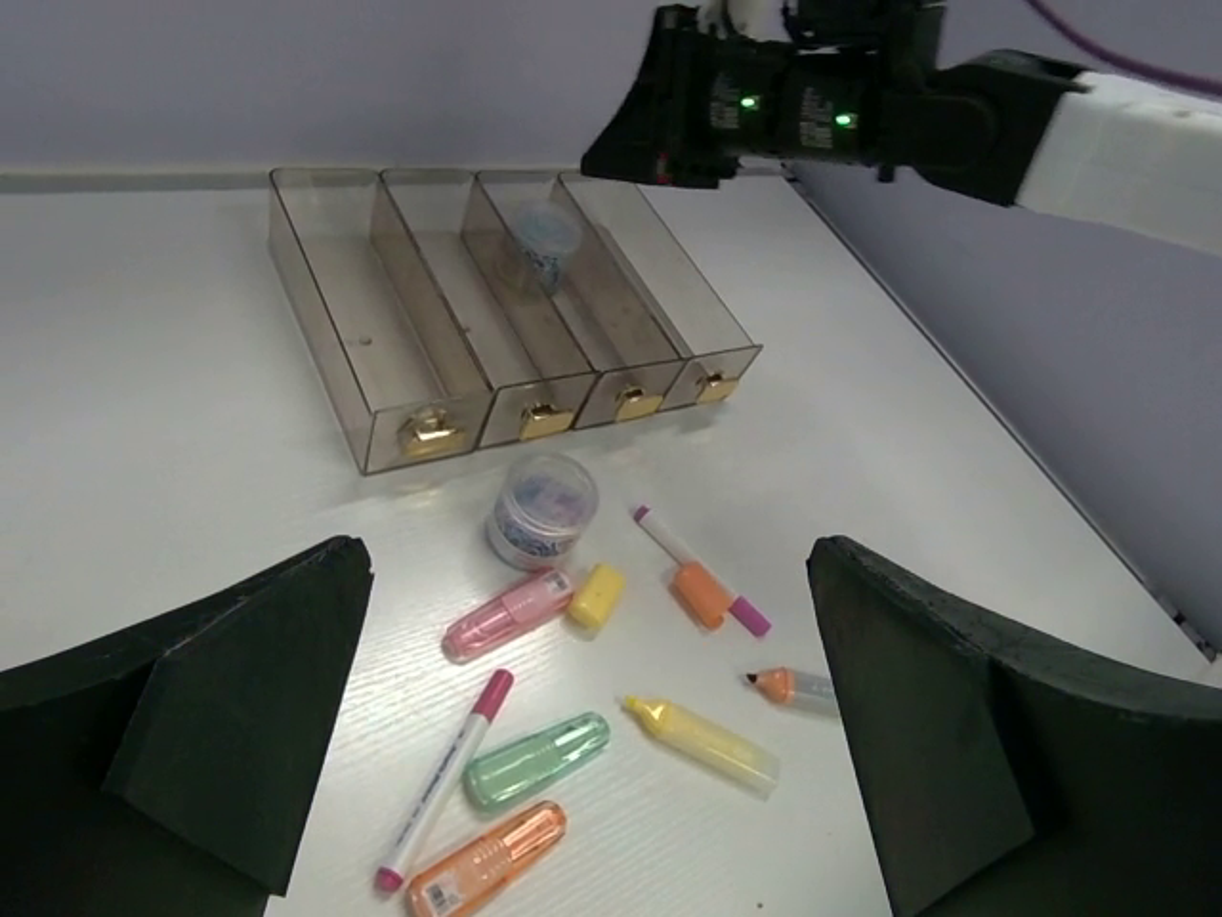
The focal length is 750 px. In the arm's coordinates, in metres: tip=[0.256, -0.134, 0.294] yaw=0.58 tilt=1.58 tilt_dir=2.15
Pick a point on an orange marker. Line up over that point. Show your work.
Orange marker: pixel (455, 887)
Spot straight below the gripper: (402, 857)
Offset right in the picture ~ 0.026 m
Offset up in the picture ~ -0.011 m
Picture right, in the arm's axes = (cos(yaw), sin(yaw)) = (cos(0.58), sin(0.58)) = (0.836, 0.548)
Picture up, in the arm's axes = (-sin(yaw), cos(yaw)) = (-0.548, 0.836)
Move = offset right * picture right + offset up * picture up = 0.026 * (0.836, 0.548) + (-0.011) * (-0.548, 0.836) = (0.028, 0.005) m
Goal = tip + move = (0.256, -0.134) + (0.028, 0.005) = (0.284, -0.129) m
Distance to move = sqrt(0.028**2 + 0.005**2) = 0.028 m
Lined up already (within 0.02 m)? 0.028 >= 0.02, so no
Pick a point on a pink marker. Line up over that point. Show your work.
Pink marker: pixel (447, 772)
Spot straight below the gripper: (402, 857)
Offset right in the picture ~ 0.016 m
Offset up in the picture ~ 0.041 m
Picture right, in the arm's axes = (cos(yaw), sin(yaw)) = (cos(0.58), sin(0.58)) = (0.836, 0.548)
Picture up, in the arm's axes = (-sin(yaw), cos(yaw)) = (-0.548, 0.836)
Move = offset right * picture right + offset up * picture up = 0.016 * (0.836, 0.548) + 0.041 * (-0.548, 0.836) = (-0.009, 0.043) m
Goal = tip + move = (0.256, -0.134) + (-0.009, 0.043) = (0.247, -0.091) m
Distance to move = sqrt((-0.009)**2 + 0.043**2) = 0.044 m
Lined up already (within 0.02 m)? 0.044 >= 0.02, so no
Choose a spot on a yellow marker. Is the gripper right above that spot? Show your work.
Yellow marker: pixel (673, 725)
Spot straight below the gripper: (402, 857)
Offset right in the picture ~ 0.141 m
Offset up in the picture ~ 0.081 m
Picture right, in the arm's axes = (cos(yaw), sin(yaw)) = (cos(0.58), sin(0.58)) = (0.836, 0.548)
Picture up, in the arm's axes = (-sin(yaw), cos(yaw)) = (-0.548, 0.836)
Move = offset right * picture right + offset up * picture up = 0.141 * (0.836, 0.548) + 0.081 * (-0.548, 0.836) = (0.073, 0.145) m
Goal = tip + move = (0.256, -0.134) + (0.073, 0.145) = (0.329, 0.011) m
Distance to move = sqrt(0.073**2 + 0.145**2) = 0.162 m
Lined up (within 0.02 m)? 0.162 >= 0.02, so no
